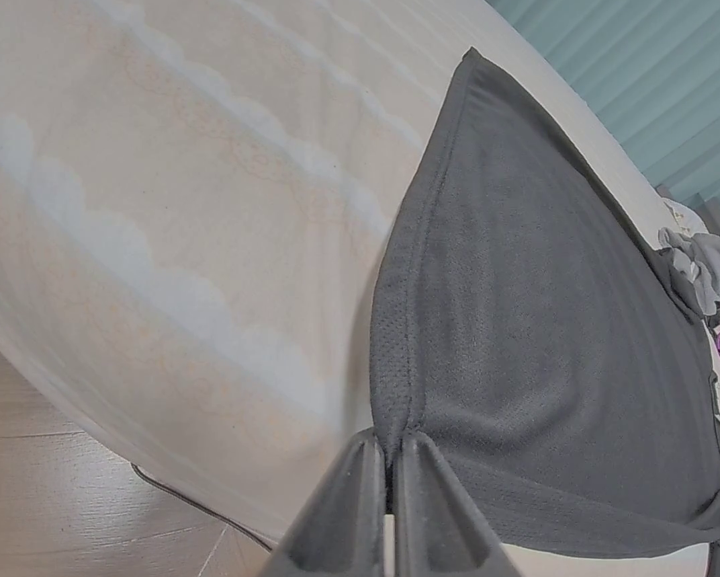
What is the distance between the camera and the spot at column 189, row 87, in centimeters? 12.1 cm
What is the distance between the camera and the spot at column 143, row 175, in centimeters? 10.0 cm
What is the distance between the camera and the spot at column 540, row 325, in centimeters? 17.2 cm
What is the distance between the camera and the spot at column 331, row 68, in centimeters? 17.8 cm
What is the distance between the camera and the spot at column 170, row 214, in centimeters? 10.2 cm
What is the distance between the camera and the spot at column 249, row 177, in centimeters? 12.1 cm
